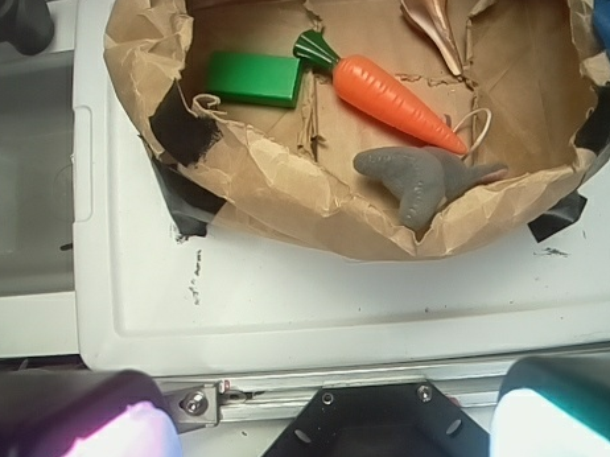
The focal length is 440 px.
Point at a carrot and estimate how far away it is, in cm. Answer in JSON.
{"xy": [362, 82], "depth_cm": 26.8}
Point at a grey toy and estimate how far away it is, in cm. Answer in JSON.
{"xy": [424, 177], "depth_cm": 23.9}
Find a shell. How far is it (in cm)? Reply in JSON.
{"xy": [424, 3], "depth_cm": 28.0}
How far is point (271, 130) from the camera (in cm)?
29.1
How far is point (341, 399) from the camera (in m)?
0.271
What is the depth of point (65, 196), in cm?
37.2
